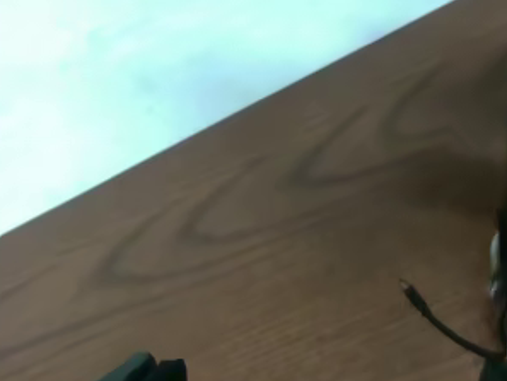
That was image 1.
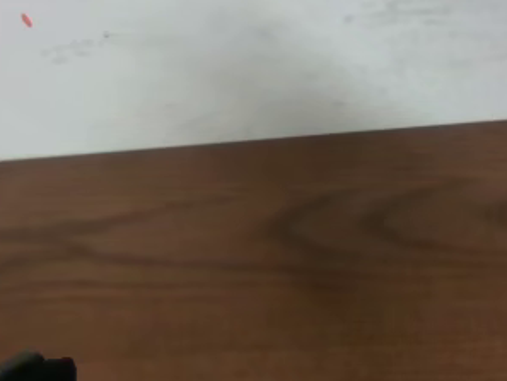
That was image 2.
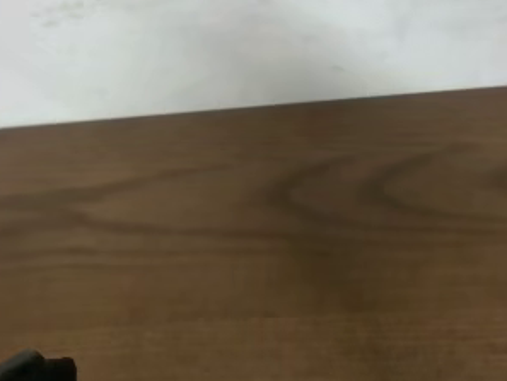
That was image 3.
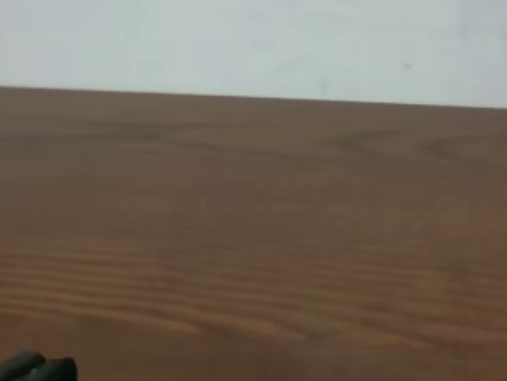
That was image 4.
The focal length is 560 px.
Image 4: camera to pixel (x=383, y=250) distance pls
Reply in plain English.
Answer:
About 392 mm from the camera.
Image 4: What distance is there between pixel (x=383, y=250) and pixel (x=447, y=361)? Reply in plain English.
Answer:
Looks like 106 mm.
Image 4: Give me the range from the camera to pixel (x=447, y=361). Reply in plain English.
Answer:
303 mm.
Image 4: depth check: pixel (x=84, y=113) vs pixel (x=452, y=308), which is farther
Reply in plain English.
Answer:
It's pixel (x=84, y=113).
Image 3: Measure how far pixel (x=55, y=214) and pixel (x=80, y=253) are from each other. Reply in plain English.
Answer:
They're about 52 mm apart.
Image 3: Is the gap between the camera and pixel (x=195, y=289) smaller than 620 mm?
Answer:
Yes
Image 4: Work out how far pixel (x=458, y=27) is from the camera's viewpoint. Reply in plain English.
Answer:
552 mm.
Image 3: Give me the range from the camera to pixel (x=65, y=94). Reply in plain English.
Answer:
Pixel (x=65, y=94) sits about 554 mm away.
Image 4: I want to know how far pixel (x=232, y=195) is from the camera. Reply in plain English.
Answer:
467 mm or so.
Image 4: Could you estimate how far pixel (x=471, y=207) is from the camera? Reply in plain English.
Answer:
About 428 mm from the camera.
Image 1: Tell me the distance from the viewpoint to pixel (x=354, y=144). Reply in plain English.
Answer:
500 mm, roughly.
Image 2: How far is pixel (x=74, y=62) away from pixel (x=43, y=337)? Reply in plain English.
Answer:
Best guess: 232 mm.
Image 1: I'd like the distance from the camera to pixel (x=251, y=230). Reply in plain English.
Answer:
Its depth is about 498 mm.
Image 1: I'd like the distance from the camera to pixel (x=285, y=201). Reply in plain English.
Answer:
The depth is 499 mm.
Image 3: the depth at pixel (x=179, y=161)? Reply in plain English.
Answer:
Around 541 mm.
